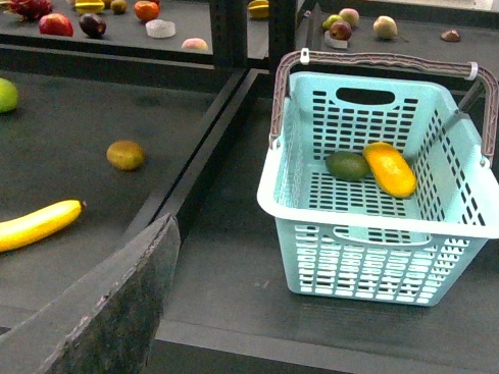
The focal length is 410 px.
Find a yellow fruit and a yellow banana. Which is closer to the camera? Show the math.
Yellow fruit: at (393, 173), depth ≈ 73.2 cm
Yellow banana: at (22, 230), depth ≈ 61.0 cm
Compare the depths: 61.0 < 73.2
Closer: yellow banana
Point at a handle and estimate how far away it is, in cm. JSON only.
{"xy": [469, 71], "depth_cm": 50.8}
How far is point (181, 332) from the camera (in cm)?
44.8
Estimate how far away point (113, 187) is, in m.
0.741
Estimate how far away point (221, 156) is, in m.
0.807
